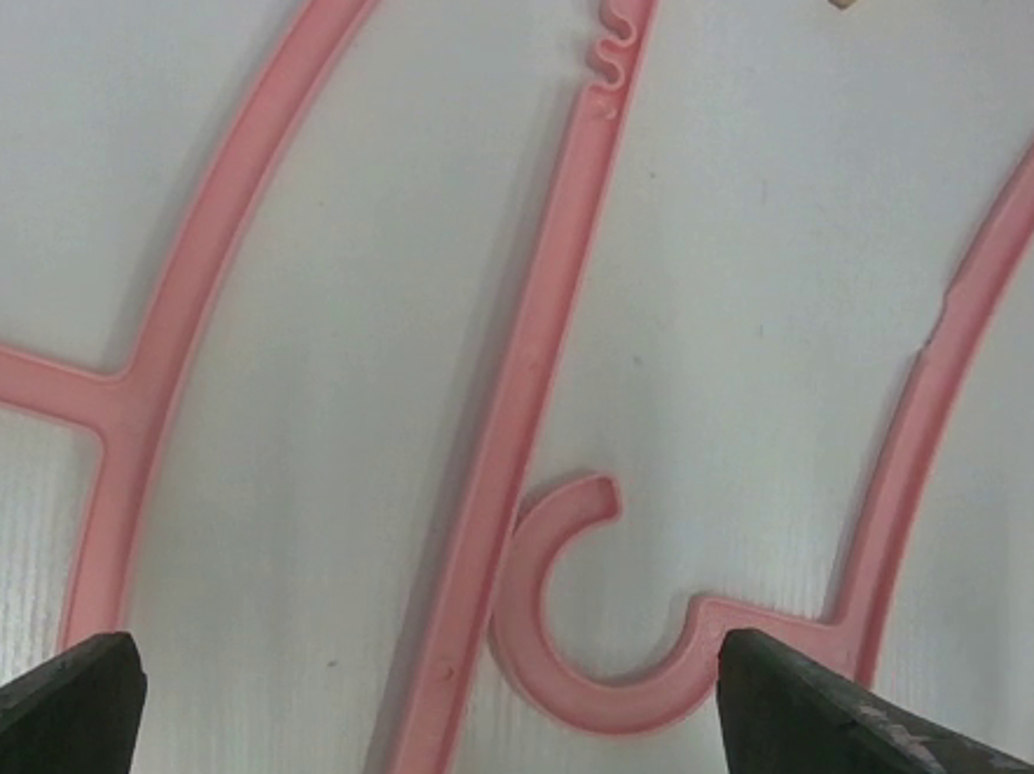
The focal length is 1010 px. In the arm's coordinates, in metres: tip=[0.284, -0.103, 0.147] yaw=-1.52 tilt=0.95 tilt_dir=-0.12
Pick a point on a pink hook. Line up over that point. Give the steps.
Pink hook: pixel (611, 709)
Spot straight below the gripper: (317, 617)
Error right in the image ≈ 0.089 m
Error up in the image ≈ -0.030 m
Image right, in the arm's axes = (cos(yaw), sin(yaw)) = (cos(-1.52), sin(-1.52)) = (0.051, -0.999)
Image up, in the arm's axes = (-sin(yaw), cos(yaw)) = (0.999, 0.051)
Move = error right · image right + error up · image up = 0.089 · (0.051, -0.999) + (-0.030) · (0.999, 0.051) = (-0.025, -0.090) m
Goal = tip + move = (0.284, -0.103) + (-0.025, -0.090) = (0.259, -0.193) m
Length of the move = √((-0.025)² + (-0.090)²) = 0.093 m
Lined up before moving (within 0.02 m)? 0.093 ≥ 0.02, so no
